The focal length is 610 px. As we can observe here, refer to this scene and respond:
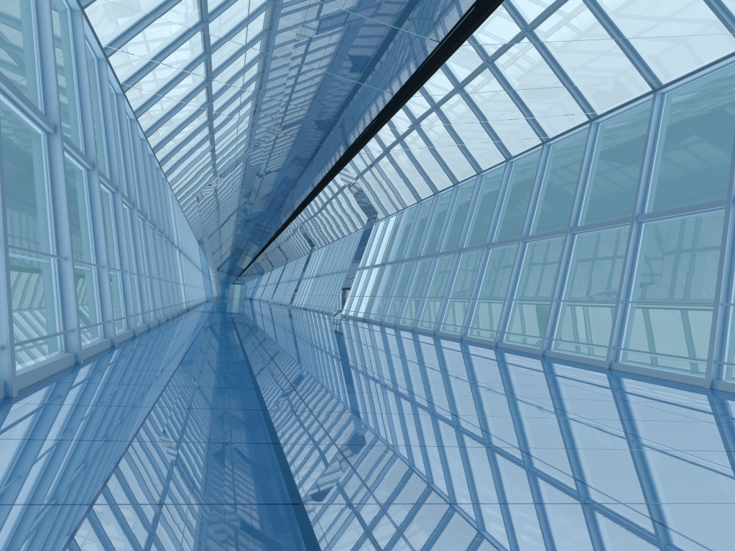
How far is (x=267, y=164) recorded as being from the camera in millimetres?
15291

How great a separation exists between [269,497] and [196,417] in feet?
5.20

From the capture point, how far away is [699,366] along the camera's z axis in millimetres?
42457

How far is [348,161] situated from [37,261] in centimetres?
1165

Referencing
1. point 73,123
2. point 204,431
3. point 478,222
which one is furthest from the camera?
point 478,222

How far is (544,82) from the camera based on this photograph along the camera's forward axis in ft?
28.4

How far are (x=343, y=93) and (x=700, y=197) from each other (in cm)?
4301

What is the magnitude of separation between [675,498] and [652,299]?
137 feet

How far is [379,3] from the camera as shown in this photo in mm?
5927

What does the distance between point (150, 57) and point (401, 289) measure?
29.5m

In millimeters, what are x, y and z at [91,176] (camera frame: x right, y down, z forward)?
(-3696, -1287, 8139)

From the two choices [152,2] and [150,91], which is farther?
[150,91]

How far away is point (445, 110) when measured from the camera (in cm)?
962

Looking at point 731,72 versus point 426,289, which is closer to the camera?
point 426,289

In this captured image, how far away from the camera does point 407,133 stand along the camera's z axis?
11.0 meters

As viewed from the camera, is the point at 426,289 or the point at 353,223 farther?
the point at 353,223

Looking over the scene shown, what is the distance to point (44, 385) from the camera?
191 inches

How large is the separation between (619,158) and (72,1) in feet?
135

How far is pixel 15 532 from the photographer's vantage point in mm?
2119

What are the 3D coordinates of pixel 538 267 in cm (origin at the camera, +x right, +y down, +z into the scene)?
(977, -51, 3623)

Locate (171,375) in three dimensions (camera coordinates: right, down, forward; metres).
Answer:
(-1.72, 0.82, 5.86)

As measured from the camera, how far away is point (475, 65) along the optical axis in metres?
7.38

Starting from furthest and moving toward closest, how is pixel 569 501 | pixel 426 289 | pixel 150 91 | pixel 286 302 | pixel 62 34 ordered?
pixel 286 302, pixel 62 34, pixel 426 289, pixel 150 91, pixel 569 501
